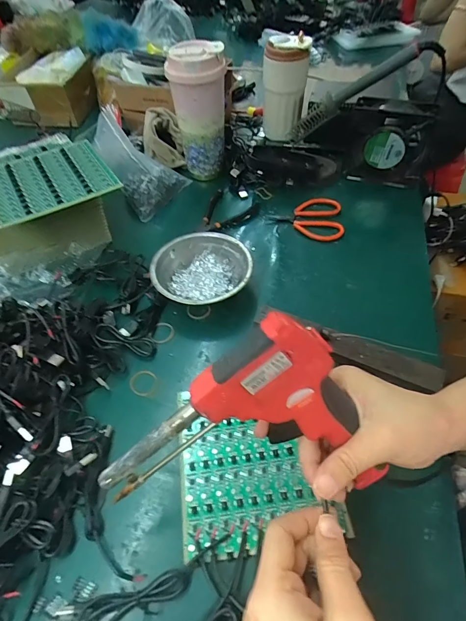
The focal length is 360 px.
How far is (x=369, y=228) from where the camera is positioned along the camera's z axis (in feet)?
1.930

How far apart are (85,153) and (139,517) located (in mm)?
460

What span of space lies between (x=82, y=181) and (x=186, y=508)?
1.313 ft

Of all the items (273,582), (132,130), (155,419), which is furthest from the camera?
(132,130)

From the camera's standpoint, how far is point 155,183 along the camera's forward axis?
22.46 inches

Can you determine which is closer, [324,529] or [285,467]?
[324,529]

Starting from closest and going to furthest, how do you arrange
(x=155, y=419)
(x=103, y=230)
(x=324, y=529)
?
(x=324, y=529)
(x=155, y=419)
(x=103, y=230)

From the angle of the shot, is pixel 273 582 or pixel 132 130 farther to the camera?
pixel 132 130

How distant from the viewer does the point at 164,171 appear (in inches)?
23.15

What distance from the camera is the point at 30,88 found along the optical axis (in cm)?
69.6

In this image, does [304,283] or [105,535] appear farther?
[304,283]

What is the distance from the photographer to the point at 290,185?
24.07 inches

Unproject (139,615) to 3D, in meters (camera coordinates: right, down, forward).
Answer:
(-0.072, 0.234, 0.274)

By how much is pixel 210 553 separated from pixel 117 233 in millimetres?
510

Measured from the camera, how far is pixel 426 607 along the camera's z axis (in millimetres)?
269

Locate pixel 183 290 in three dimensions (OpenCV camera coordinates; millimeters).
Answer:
(-65, -27, 468)

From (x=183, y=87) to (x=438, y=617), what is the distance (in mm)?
638

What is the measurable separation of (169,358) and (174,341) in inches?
1.00

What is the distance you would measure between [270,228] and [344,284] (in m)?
0.147

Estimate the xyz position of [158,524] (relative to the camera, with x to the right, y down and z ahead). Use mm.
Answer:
(-66, 188, 314)

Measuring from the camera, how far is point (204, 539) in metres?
0.302

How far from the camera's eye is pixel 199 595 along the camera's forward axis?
279mm

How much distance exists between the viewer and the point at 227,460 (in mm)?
342
